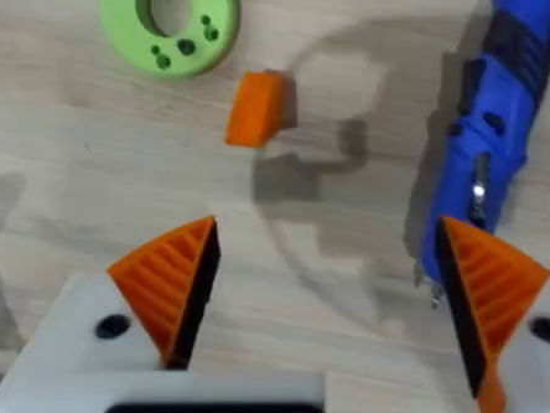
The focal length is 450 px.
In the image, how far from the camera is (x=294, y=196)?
34.5cm

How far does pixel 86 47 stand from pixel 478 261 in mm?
309

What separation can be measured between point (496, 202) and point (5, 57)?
0.362m

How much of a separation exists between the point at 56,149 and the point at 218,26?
161 millimetres

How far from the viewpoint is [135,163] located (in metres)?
0.356

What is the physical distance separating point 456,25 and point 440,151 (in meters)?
0.086

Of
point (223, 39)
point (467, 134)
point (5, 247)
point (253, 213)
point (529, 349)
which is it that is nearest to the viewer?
point (529, 349)

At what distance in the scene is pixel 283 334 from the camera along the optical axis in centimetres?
37.8

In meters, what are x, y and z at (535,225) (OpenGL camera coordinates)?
(0.195, -0.014, -0.323)

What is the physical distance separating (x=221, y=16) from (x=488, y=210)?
215 millimetres

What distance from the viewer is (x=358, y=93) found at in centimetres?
31.8

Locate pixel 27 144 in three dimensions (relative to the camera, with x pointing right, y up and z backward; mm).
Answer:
(-187, 47, -365)

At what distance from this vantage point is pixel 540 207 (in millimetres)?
319

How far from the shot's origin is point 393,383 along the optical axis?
0.377 m

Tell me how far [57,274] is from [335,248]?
0.755 ft

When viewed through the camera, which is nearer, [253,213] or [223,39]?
[223,39]

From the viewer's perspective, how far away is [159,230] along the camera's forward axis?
1.207ft

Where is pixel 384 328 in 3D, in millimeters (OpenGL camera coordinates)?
(90, -99, -363)

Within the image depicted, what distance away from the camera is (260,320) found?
1.239 feet

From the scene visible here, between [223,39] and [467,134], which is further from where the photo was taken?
[223,39]

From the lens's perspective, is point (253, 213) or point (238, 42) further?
point (253, 213)

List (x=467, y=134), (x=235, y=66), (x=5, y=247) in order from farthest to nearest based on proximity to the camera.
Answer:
(x=5, y=247) → (x=235, y=66) → (x=467, y=134)

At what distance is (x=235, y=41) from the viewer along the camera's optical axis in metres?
0.321
